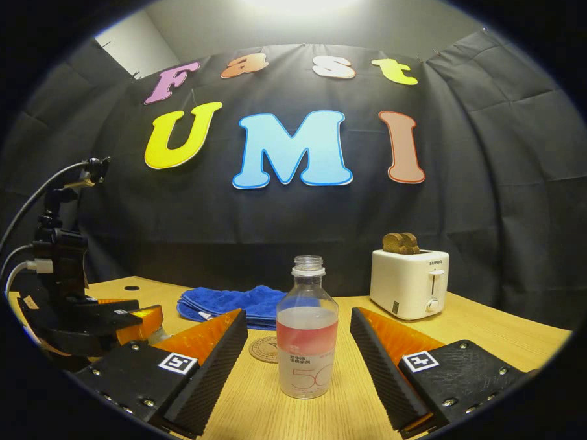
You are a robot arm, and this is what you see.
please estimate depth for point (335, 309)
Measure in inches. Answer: 6.6 inches
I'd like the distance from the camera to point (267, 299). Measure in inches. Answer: 18.0 inches
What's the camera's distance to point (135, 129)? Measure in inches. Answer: 25.9 inches
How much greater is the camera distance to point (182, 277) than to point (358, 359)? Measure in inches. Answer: 14.7 inches
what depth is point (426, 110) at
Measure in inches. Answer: 23.2 inches
